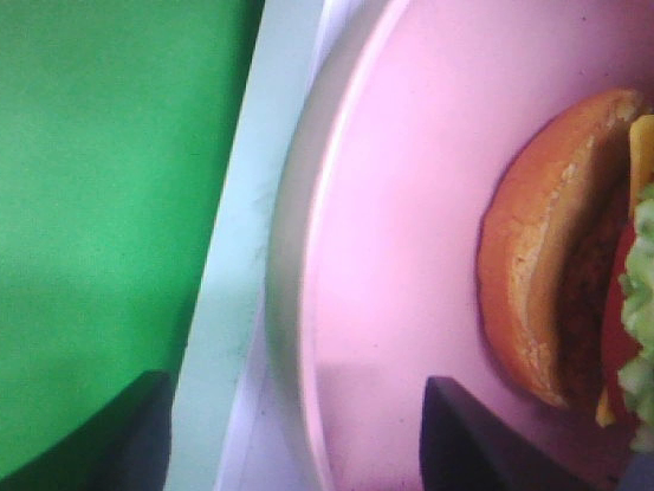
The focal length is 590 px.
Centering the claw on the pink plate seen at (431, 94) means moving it thirty-five millimetres right and fifty-eight millimetres up.
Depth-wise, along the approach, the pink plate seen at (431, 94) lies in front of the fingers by sixty-one millimetres.
